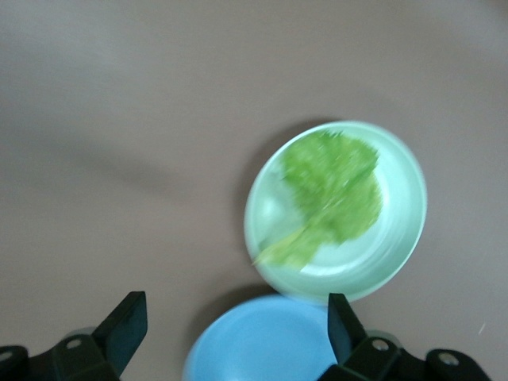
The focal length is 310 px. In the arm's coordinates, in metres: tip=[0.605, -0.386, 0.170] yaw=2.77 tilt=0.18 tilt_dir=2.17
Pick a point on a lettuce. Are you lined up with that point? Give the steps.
Lettuce: pixel (329, 167)
Spot straight below the gripper: (223, 221)
Error right in the picture ≈ 0.111 m
Error up in the picture ≈ 0.058 m
Picture right, in the arm's axes = (cos(yaw), sin(yaw)) = (cos(2.77), sin(2.77)) = (-0.932, 0.363)
Picture up, in the arm's axes = (-sin(yaw), cos(yaw)) = (-0.363, -0.932)
Move = error right × picture right + error up × picture up = 0.111 × (-0.932, 0.363) + 0.058 × (-0.363, -0.932) = (-0.125, -0.014) m
New position = tip + move = (0.605, -0.386) + (-0.125, -0.014) = (0.480, -0.400) m
Length of the move = √((-0.125)² + (-0.014)²) = 0.126 m
Lined up (within 0.02 m)? 0.126 ≥ 0.02, so no
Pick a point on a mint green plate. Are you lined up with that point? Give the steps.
Mint green plate: pixel (355, 267)
Spot straight below the gripper: (223, 221)
Error right in the picture ≈ 0.151 m
Error up in the picture ≈ -0.062 m
Picture right, in the arm's axes = (cos(yaw), sin(yaw)) = (cos(2.77), sin(2.77)) = (-0.932, 0.363)
Picture up, in the arm's axes = (-sin(yaw), cos(yaw)) = (-0.363, -0.932)
Move = error right × picture right + error up × picture up = 0.151 × (-0.932, 0.363) + (-0.062) × (-0.363, -0.932) = (-0.118, 0.113) m
New position = tip + move = (0.605, -0.386) + (-0.118, 0.113) = (0.487, -0.273) m
Length of the move = √((-0.118)² + 0.113²) = 0.163 m
Lined up (within 0.02 m)? 0.163 ≥ 0.02, so no
